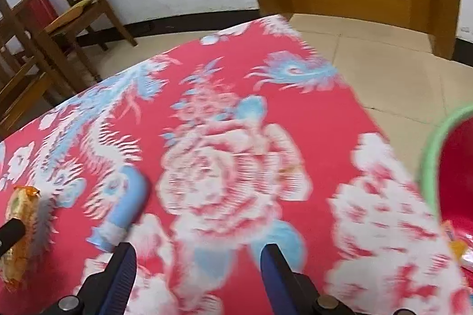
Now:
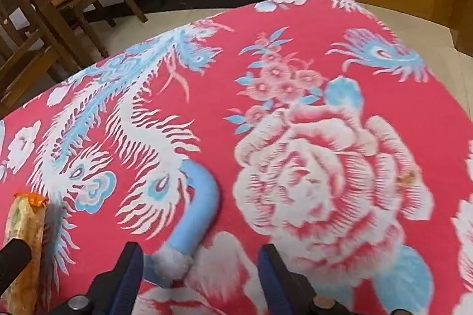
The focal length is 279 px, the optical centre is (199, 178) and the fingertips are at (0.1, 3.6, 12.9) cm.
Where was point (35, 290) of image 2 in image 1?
[25, 260]
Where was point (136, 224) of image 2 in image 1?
[95, 212]
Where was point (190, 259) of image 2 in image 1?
[125, 232]
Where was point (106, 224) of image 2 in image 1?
[76, 214]
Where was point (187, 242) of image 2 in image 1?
[123, 220]
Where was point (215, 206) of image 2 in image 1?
[144, 196]
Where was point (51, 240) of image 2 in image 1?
[39, 228]
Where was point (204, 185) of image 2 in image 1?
[138, 183]
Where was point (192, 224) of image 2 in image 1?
[127, 209]
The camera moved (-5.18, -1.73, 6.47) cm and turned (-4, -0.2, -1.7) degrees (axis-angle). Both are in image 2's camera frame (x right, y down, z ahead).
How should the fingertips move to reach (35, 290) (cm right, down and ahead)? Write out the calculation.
Same point in image 1: (25, 260)
Lens distortion: large, but it mostly cancels out here
With the camera's turn undone = (25, 260) rotated by (4, 0.2, 1.7) degrees = (27, 234)
Disparity in y = 234 - 290 = -56 px
Pixels from centre = 234 - 178 = 56 px
Depth = (focal length · move down - pixels from centre · move ahead) / disparity = (279 · (-1.73) - 56 · 6.47) / (-56) = (-482.67 - 362.32) / (-56) = -844.99 / (-56) = 15.1 cm
Right of the camera ≈ -11.0 cm
Down from the camera ≈ 7.5 cm
From the fingertips = (right, down, depth) - fingertips = (-11.0, 7.5, 15.1) - (0.1, 3.6, 12.9) = (-11.1, 3.9, 2.2) cm
Would the fingertips close on that exact spot? no
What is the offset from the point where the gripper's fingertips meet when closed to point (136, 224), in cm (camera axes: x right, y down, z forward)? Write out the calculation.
Same point in image 1: (95, 212)
Lens distortion: too large to triangulate
Depth by eye ≈ 16.9 cm
Right of the camera = (x - centre x) · depth / focal length = (136 - 199) · 16.9 / 279 = -3.8 cm
Down from the camera = (y - centre y) · depth / focal length = (224 - 178) · 16.9 / 279 = 2.8 cm
From the fingertips = (right, down, depth) - fingertips = (-3.8, 2.8, 16.9) - (0.1, 3.6, 12.9) = (-3.9, -0.8, 4.0) cm
Would the fingertips close on that exact spot? no
